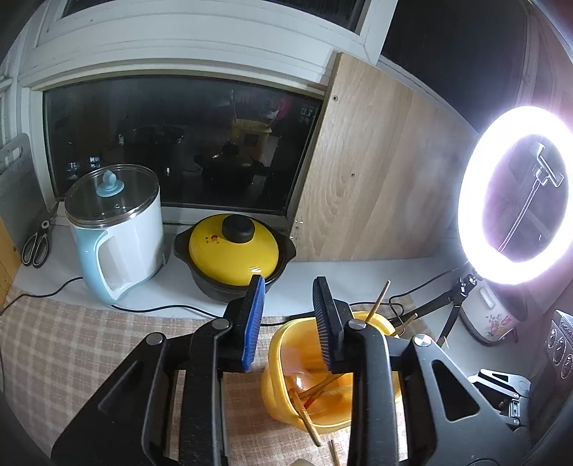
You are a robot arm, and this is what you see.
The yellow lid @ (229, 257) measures 138 millimetres across.
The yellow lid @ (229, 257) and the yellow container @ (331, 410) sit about 257 millimetres from each other.
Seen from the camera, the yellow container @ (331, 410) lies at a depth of 214 millimetres.
